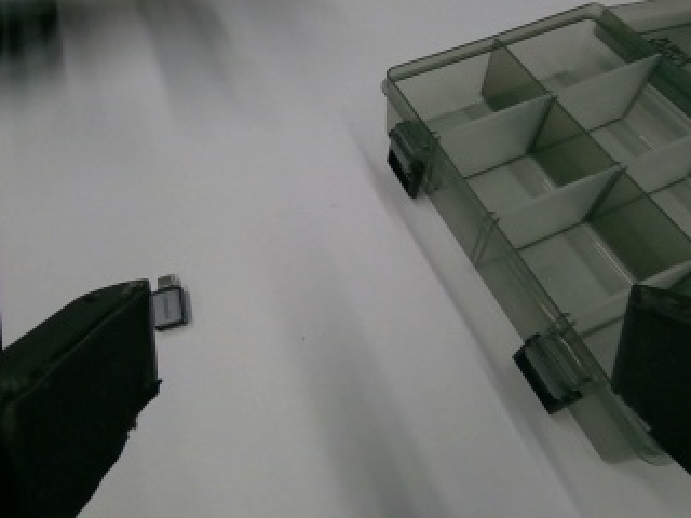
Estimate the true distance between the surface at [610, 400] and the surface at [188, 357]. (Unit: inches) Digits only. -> 6.6
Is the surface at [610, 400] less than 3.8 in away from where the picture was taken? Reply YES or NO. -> NO
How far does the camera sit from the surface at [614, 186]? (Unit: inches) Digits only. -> 8.1
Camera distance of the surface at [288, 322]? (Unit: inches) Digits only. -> 8.5
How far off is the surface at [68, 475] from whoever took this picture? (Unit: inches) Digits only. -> 2.5
